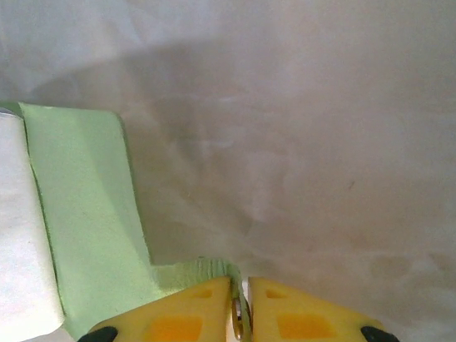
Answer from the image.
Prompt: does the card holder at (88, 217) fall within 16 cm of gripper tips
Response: Yes

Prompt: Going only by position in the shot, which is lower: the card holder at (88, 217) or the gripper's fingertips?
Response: The gripper's fingertips

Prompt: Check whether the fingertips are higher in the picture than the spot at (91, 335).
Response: Yes

